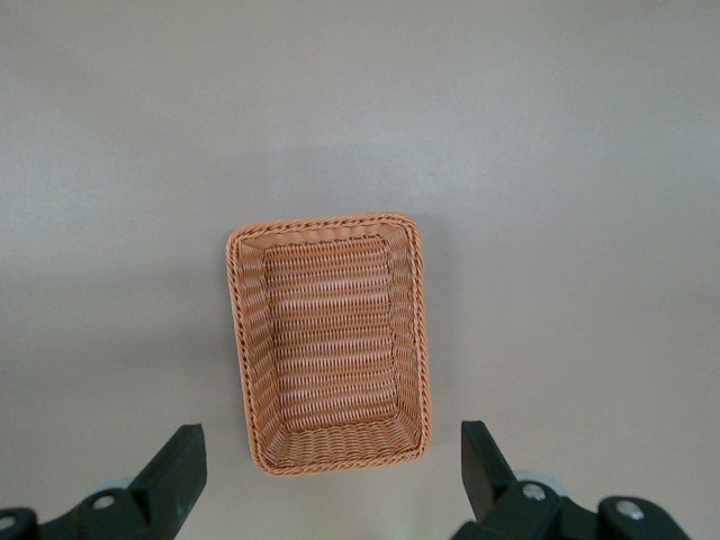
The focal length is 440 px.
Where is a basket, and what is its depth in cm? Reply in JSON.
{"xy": [329, 308], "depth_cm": 60.2}
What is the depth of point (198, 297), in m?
0.597
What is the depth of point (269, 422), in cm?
59.3
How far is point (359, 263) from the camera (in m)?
0.595
